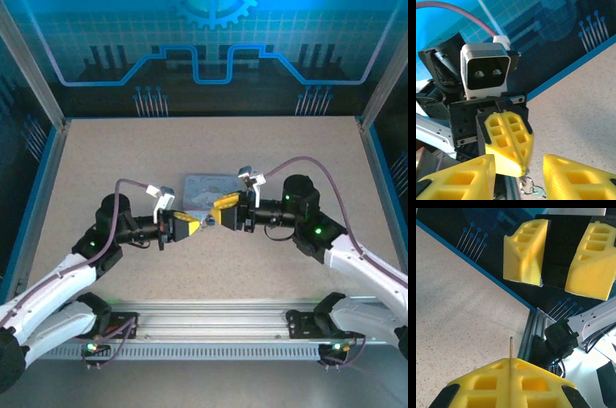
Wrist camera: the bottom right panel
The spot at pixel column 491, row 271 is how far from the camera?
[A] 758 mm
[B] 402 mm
A
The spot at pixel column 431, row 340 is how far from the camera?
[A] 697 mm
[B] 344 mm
B
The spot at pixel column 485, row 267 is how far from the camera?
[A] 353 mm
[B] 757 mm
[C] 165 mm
B
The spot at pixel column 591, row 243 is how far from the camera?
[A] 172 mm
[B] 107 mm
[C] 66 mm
B
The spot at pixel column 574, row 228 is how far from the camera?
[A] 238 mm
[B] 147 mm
B
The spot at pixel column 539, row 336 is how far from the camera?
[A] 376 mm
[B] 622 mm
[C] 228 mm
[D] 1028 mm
B
